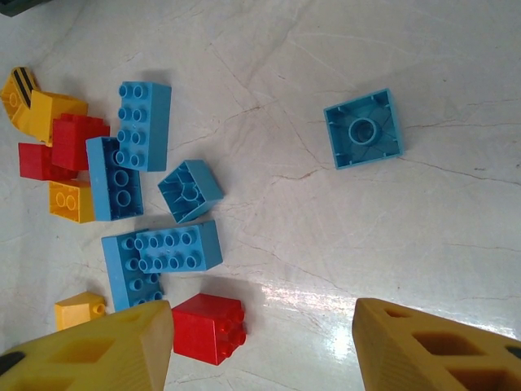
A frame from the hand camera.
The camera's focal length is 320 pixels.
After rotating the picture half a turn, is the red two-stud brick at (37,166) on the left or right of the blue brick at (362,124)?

right

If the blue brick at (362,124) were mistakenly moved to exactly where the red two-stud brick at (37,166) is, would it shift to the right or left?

left

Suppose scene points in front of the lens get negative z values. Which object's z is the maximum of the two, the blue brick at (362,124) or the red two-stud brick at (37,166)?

the blue brick

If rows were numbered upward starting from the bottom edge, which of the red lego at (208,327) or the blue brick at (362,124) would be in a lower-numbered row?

the red lego

